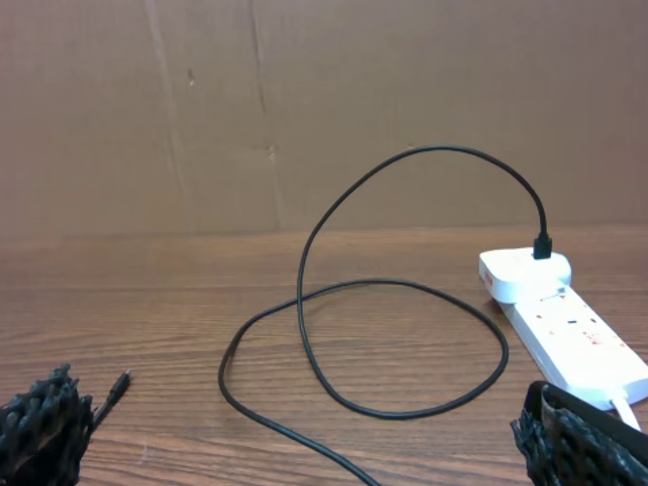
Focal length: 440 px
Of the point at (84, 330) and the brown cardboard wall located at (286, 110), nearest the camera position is the point at (84, 330).
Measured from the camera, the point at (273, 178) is 63 cm away.
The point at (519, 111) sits 55 cm from the camera.
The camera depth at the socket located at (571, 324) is 36 cm.
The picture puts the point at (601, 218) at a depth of 59 cm.
